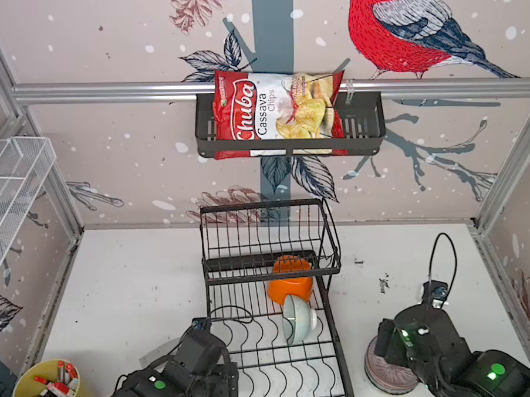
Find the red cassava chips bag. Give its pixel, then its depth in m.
(246, 105), 0.887 m
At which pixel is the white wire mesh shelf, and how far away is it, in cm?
(3, 190), 87.4 cm
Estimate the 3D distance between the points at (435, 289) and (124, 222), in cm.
91.6
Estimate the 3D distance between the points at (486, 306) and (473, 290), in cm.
5.2
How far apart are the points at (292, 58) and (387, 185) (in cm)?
44.7
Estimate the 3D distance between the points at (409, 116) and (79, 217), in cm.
94.2
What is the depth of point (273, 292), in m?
1.020
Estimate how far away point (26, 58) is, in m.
0.909
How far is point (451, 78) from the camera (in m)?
0.955
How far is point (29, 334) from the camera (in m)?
1.055
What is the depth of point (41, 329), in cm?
107.4
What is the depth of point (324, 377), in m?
0.925
